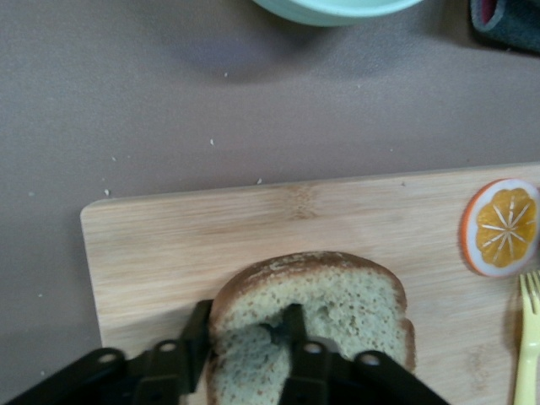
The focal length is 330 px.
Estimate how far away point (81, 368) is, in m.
0.103
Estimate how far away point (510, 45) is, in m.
0.191
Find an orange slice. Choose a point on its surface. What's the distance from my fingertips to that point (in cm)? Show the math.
Where the fingertips would meet: at (250, 322), depth ≈ 16.4 cm
Orange slice: at (501, 218), depth ≈ 18.6 cm
Forward = object depth - fingertip depth = 18.6 - 16.4 = 2.2 cm
Right of the fingertips ≈ 14.3 cm
Down from the fingertips ≈ -5.1 cm
Total distance = sqrt(forward^2 + right^2 + down^2) = sqrt(2.2^2 + 14.3^2 + (-5.1)^2) = 15.3 cm
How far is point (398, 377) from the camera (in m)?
0.099
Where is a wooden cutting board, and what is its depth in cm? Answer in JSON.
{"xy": [162, 252], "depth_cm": 14.9}
